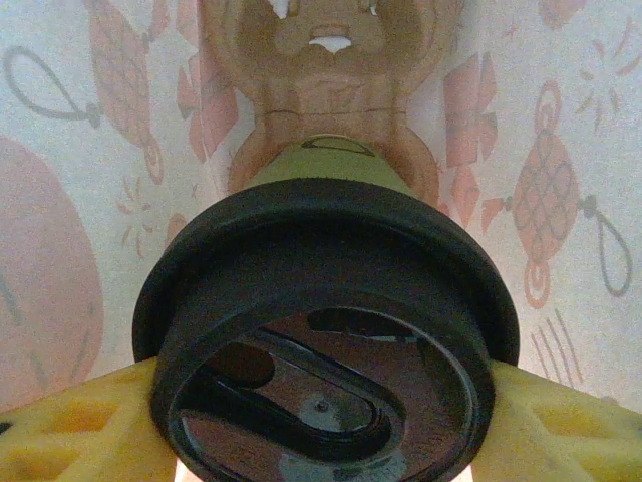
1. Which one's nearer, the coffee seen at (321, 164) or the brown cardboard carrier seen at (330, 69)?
The coffee
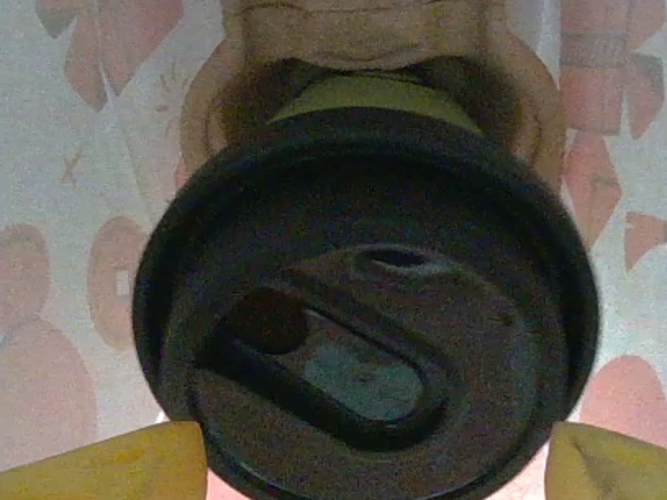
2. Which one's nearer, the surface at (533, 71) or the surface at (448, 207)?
The surface at (448, 207)
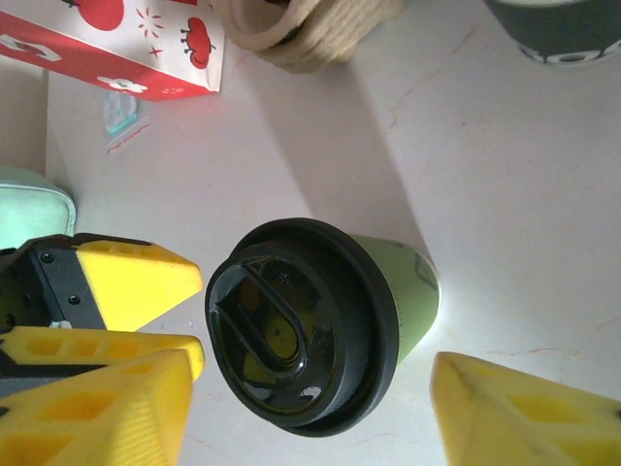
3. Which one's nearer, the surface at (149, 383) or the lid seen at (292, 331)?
The surface at (149, 383)
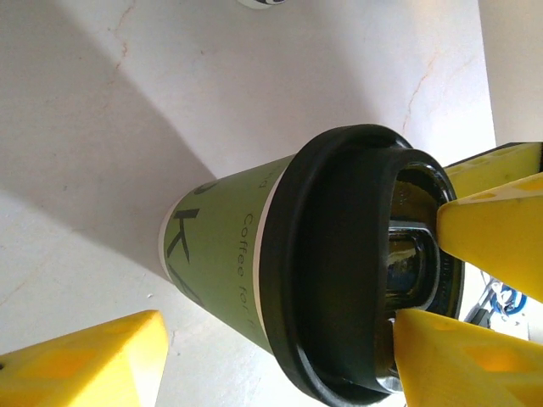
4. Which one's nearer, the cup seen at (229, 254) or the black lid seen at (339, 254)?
The black lid
